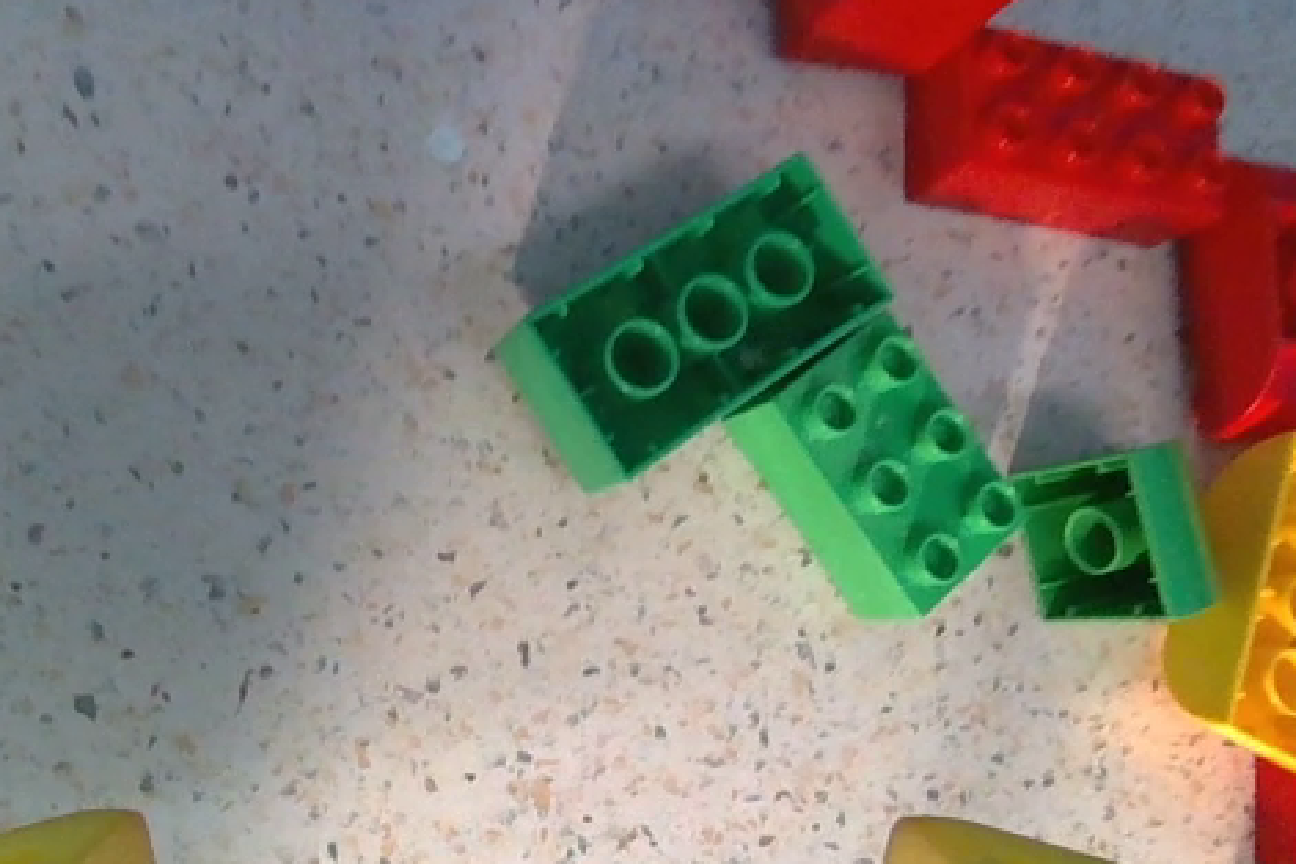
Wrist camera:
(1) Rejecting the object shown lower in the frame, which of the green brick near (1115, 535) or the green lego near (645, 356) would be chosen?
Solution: the green lego
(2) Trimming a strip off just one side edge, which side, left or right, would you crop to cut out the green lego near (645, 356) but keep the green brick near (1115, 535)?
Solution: left
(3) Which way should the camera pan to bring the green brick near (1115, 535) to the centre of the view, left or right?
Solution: right
